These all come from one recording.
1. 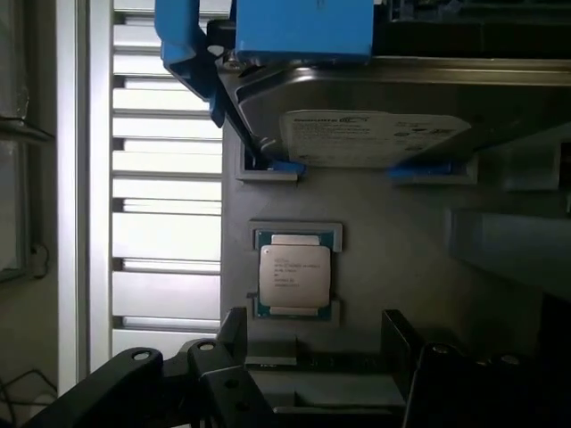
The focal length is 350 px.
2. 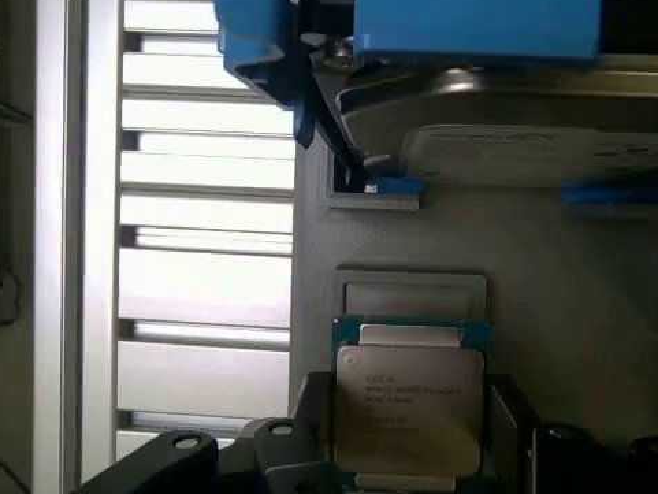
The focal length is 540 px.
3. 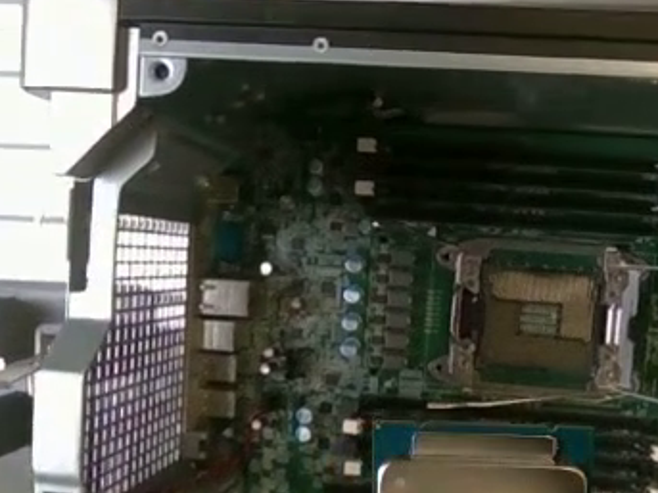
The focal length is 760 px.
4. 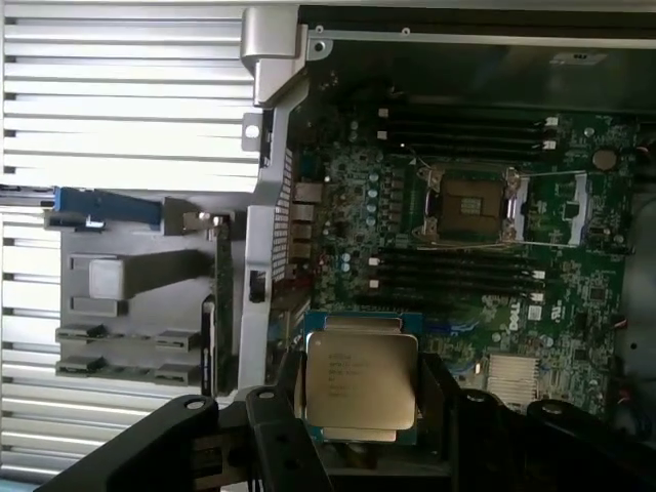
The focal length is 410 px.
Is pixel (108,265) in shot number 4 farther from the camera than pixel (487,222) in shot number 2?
Yes
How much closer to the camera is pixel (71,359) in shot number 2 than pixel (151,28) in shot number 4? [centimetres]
18.3
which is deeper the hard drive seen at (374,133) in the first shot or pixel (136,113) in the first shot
pixel (136,113) in the first shot
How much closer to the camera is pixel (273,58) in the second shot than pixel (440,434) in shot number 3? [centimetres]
8.4
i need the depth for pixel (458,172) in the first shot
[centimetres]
18.7
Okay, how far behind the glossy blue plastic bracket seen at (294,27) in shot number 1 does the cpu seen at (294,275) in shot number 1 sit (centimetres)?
14.6
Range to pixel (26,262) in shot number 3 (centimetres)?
44.4
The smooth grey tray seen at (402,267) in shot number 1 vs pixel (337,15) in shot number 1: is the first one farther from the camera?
Yes
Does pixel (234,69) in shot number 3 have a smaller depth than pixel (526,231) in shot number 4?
Yes
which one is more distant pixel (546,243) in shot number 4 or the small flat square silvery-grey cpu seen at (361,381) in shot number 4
pixel (546,243) in shot number 4
